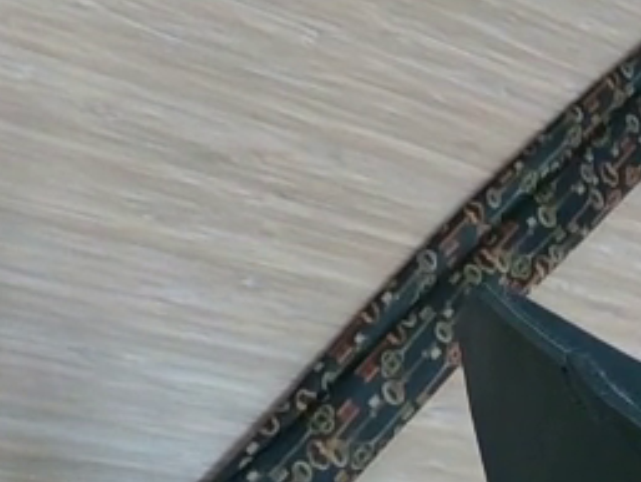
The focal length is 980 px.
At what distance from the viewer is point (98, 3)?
0.369m

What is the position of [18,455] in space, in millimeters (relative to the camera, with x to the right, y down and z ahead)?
(-104, 74, 332)

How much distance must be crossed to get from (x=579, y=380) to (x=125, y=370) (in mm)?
270

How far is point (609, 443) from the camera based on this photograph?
3.88 inches

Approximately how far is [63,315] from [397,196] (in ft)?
0.517

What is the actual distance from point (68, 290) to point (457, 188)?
18.6 centimetres

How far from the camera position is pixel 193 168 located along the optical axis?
381 mm

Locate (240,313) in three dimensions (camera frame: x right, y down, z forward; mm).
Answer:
(-32, 28, 383)

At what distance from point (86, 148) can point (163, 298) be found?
0.063m

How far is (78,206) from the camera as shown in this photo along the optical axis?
35.4cm

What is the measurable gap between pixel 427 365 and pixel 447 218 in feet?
0.221

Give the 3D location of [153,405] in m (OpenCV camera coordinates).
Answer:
(-0.062, 0.060, 0.360)

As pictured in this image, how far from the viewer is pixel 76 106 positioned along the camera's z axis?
35.9cm

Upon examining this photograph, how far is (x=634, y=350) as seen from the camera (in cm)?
49.0

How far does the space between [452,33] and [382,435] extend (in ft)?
0.612

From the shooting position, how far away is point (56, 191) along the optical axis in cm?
35.1

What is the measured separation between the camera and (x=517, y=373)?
127 mm

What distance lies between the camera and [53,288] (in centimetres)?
34.6
